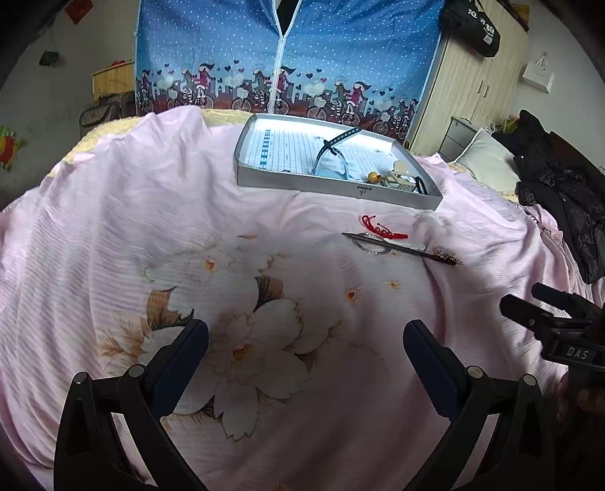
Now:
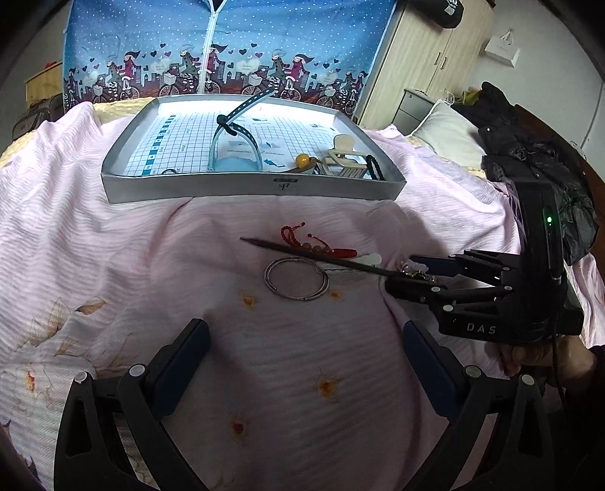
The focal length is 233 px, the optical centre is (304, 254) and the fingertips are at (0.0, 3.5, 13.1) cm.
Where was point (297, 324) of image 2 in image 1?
[377, 266]
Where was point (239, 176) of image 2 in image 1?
[336, 181]
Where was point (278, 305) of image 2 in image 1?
[364, 255]
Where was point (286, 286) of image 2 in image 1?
[368, 247]
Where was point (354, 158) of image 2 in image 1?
[407, 178]
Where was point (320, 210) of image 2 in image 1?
[384, 210]
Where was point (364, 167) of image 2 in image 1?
[414, 185]
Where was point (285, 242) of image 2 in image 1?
[364, 225]
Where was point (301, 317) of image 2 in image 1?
[379, 264]
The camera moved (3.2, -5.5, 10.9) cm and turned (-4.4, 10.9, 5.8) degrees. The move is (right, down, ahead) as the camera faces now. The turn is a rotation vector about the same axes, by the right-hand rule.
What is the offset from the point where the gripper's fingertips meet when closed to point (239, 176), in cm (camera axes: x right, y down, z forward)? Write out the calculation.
Match in image 1: (336, 181)
Lens distortion: too large to triangulate
Depth by eye: about 19.4 cm
Right of the camera: about -5.8 cm
Down from the camera: about -7.0 cm
From the fingertips = (right, down, depth) - fingertips = (-5.8, -7.0, 19.4) - (0.0, 3.5, 13.1) = (-5.8, -10.5, 6.3) cm
Would the fingertips close on that exact spot? no
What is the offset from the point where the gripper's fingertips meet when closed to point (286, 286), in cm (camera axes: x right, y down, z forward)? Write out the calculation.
Match in image 1: (368, 247)
Lens distortion: small
With the camera's turn undone = (368, 247) rotated by (4.4, -10.9, -5.8) degrees = (321, 225)
Parallax in y = 225 - 286 = -61 px
Pixels from centre = 225 - 254 = -29 px
Depth = (focal length * move down - pixels from centre * move ahead) / parallax = (233 * (-5.5) - (-29) * 10.9) / (-61) = (-1281.5 - (-316.1)) / (-61) = -965.4 / (-61) = 15.8 cm
Right of the camera = (x - centre x) * depth / focal length = (286 - 304) * 15.8 / 233 = -1.2 cm
Down from the camera = (y - centre y) * depth / focal length = (286 - 254) * 15.8 / 233 = 2.2 cm
From the fingertips = (right, down, depth) - fingertips = (-1.2, 2.2, 15.8) - (0.0, 3.5, 13.1) = (-1.2, -1.3, 2.7) cm
Would the fingertips close on that exact spot? no
